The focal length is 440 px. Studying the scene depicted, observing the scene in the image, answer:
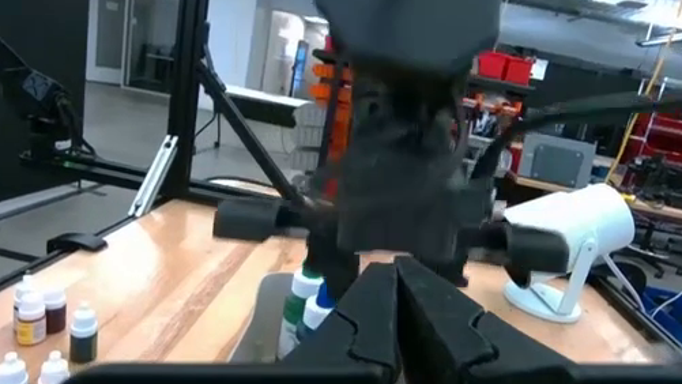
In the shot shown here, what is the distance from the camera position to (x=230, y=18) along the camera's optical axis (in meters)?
4.709

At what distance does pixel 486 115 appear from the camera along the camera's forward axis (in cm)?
217.0

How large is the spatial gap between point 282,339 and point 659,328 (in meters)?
0.511

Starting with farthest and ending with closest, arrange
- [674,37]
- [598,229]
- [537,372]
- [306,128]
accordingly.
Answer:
[674,37]
[306,128]
[598,229]
[537,372]

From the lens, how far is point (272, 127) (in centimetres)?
355.6

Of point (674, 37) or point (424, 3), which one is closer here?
point (424, 3)

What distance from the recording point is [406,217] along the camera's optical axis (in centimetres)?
17.0

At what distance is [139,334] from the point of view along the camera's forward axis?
0.399 meters

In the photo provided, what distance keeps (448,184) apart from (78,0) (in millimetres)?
3224

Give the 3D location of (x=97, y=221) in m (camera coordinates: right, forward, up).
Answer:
(-1.443, 2.645, -0.174)

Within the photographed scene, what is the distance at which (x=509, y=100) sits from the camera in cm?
217.0

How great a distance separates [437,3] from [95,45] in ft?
17.175

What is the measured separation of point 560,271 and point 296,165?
2.629 metres

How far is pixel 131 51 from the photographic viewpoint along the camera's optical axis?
4.549 m

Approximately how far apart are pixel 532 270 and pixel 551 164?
87.08 inches

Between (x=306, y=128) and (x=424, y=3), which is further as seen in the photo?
(x=306, y=128)

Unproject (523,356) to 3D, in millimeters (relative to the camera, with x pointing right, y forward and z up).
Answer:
(25, 59, -22)

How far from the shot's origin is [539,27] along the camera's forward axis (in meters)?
4.175

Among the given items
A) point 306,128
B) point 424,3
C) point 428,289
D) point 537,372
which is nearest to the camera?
point 537,372

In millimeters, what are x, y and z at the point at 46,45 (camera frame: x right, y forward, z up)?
(-1657, 2525, 825)

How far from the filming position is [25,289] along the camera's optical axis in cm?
36.4

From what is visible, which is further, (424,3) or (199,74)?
(199,74)

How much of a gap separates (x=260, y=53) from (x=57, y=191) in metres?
2.529
